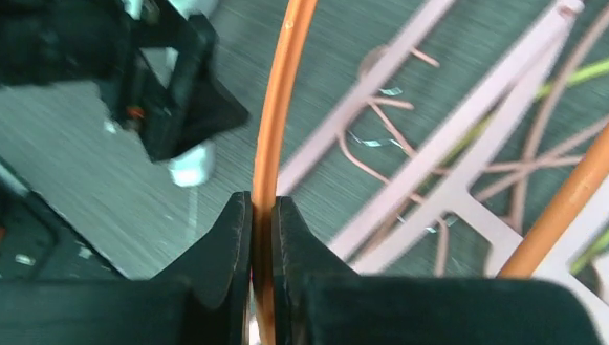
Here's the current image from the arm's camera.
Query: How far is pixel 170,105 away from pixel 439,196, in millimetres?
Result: Close to 190 mm.
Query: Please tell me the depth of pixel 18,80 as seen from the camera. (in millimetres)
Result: Around 228 mm.
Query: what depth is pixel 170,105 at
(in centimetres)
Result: Around 25.4 cm.
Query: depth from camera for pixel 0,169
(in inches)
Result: Close to 18.3 in.
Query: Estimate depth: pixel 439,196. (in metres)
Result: It's roughly 0.320 m from the lens.
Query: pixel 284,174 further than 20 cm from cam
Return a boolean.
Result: true
